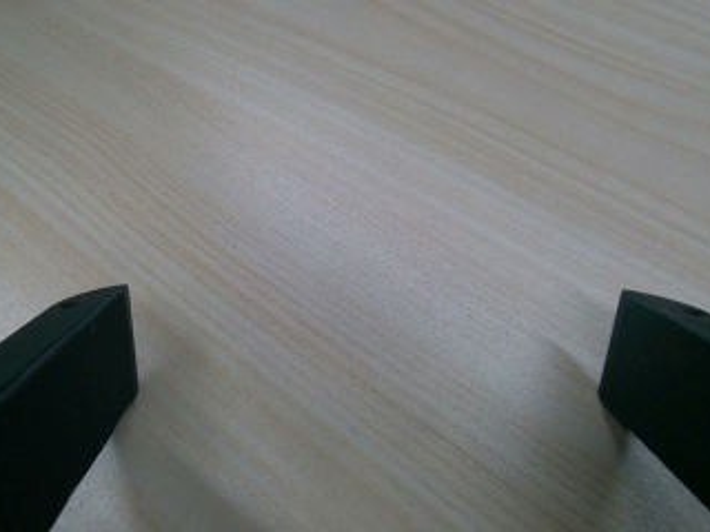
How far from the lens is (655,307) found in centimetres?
7.5

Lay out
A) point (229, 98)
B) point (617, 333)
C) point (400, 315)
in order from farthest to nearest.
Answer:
point (229, 98), point (400, 315), point (617, 333)

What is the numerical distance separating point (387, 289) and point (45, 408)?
0.226 ft

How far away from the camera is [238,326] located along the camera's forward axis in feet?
0.333

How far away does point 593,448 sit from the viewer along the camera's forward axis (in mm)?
96

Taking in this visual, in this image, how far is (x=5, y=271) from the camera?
0.103 m

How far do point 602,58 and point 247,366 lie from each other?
134 millimetres

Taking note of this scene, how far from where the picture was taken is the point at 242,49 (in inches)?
5.52

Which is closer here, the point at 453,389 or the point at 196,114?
the point at 453,389

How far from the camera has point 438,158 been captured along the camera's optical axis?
0.412ft

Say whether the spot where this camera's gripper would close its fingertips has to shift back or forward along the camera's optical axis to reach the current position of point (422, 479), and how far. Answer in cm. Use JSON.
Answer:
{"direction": "back", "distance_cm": 2.2}

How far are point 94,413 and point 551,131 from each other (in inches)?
4.91

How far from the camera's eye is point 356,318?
0.104 m

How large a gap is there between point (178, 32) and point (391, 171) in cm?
8.1

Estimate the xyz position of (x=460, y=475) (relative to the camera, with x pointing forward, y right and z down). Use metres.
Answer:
(0.092, 0.020, 0.039)

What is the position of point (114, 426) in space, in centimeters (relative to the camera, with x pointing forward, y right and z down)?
(7.5, -3.9, 2.6)

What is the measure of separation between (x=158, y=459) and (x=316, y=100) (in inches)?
3.81

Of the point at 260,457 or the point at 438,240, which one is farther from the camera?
the point at 438,240

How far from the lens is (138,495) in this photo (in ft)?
0.281

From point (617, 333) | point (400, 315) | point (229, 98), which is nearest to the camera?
point (617, 333)

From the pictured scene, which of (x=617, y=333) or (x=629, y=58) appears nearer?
(x=617, y=333)

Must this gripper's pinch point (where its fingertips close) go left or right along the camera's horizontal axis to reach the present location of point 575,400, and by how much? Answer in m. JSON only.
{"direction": "right", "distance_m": 0.044}

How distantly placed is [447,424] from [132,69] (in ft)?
0.414

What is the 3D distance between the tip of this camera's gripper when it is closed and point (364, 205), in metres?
0.022

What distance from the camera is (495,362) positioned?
4.01 inches

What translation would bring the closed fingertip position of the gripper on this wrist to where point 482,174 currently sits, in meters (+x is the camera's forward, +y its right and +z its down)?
(0.011, 0.032, -0.030)

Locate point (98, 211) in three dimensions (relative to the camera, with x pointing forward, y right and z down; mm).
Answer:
(112, -62, -13)
